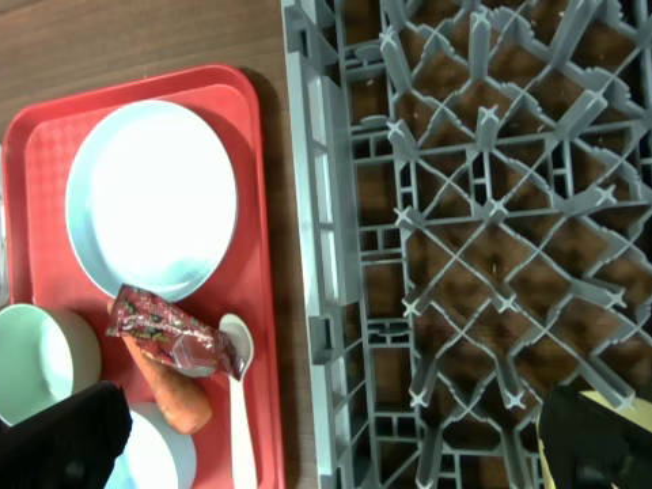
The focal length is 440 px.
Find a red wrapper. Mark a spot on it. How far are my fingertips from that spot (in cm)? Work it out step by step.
Where the fingertips would meet: at (330, 405), depth: about 9.5 cm
Red wrapper: at (177, 340), depth: about 35.4 cm
Forward = object depth - fingertip depth = 35.4 - 9.5 = 25.9 cm
Right of the fingertips: about -12.4 cm
Down from the fingertips: about 4.3 cm
Distance = sqrt(forward^2 + right^2 + down^2) = sqrt(25.9^2 + (-12.4)^2 + 4.3^2) = 29.0 cm
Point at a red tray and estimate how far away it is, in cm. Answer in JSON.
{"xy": [209, 88], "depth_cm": 39.6}
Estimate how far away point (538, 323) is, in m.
0.298
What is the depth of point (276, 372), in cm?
36.2
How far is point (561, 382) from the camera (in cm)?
30.7
